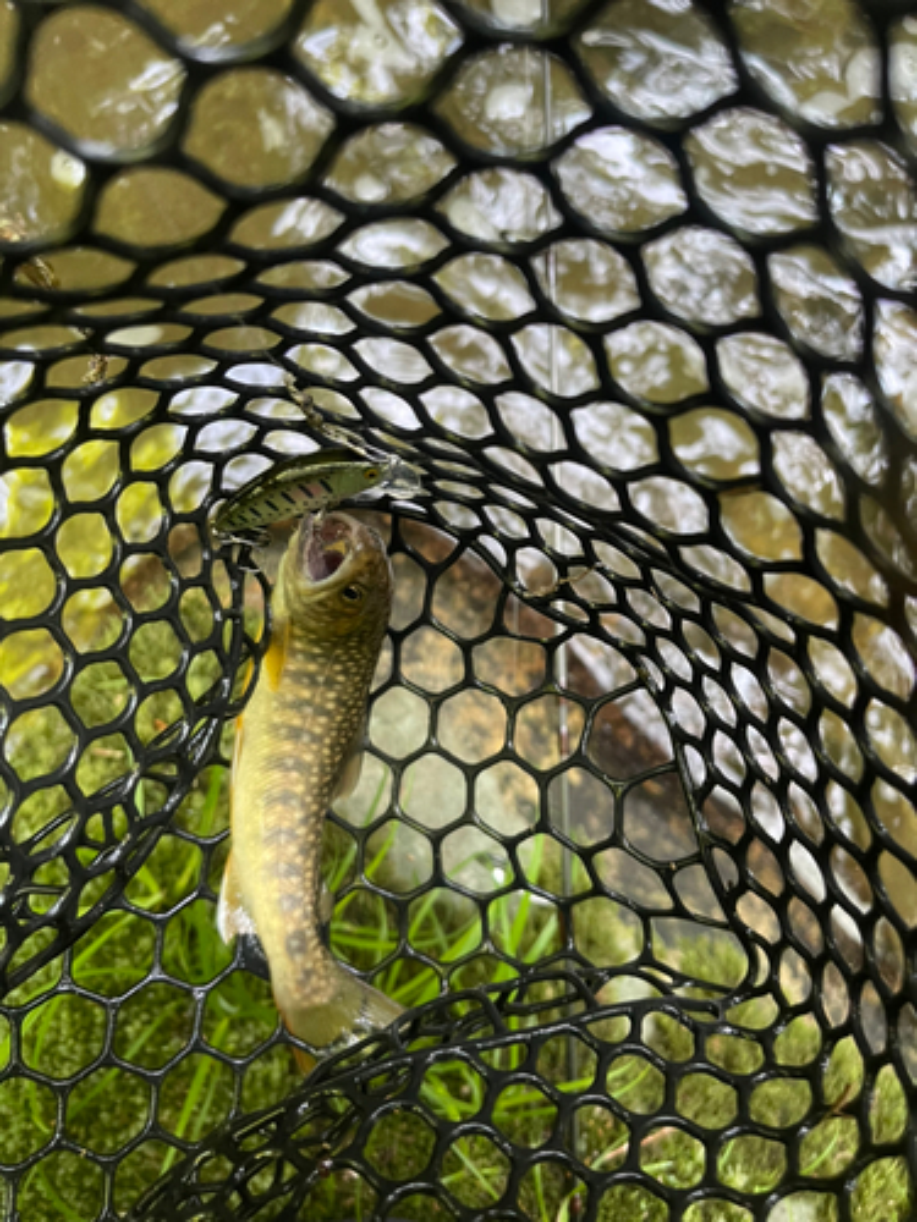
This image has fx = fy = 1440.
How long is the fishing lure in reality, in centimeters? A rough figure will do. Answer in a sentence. The object referred to as the fishing lure is roughly 6 cm long.
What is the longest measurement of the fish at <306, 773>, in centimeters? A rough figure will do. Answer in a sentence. In the real world, the longest dimension of the fish at <306, 773> is about 18 cm.
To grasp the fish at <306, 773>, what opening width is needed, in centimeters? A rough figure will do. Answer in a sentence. The fish at <306, 773> is approximately 4 cm in width.
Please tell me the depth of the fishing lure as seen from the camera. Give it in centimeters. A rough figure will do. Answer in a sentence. The camera sees the fishing lure at a depth of 43 cm.
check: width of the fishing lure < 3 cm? Yes.
